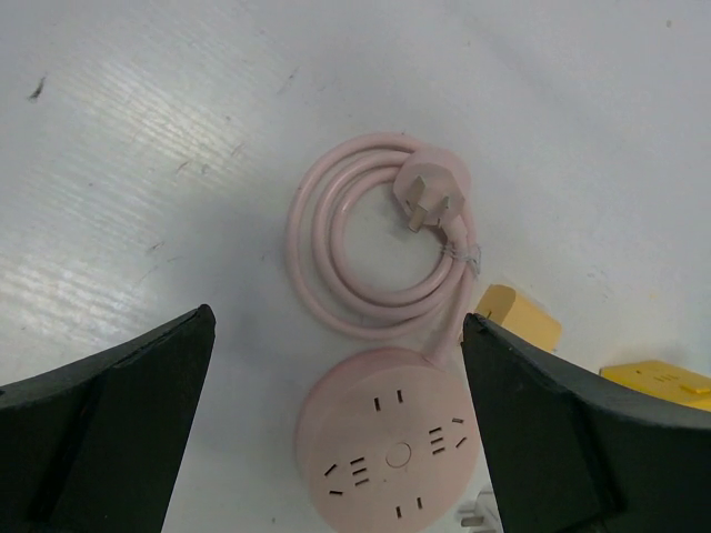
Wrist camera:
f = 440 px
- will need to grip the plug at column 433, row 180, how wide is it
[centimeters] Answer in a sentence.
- The span of the plug at column 433, row 180 from edge to edge is 3.7 centimeters.
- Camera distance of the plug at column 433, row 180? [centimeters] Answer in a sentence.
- The plug at column 433, row 180 is at a depth of 20.7 centimeters.
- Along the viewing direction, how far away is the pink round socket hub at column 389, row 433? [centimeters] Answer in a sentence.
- The z-distance from the camera to the pink round socket hub at column 389, row 433 is 22.4 centimeters.
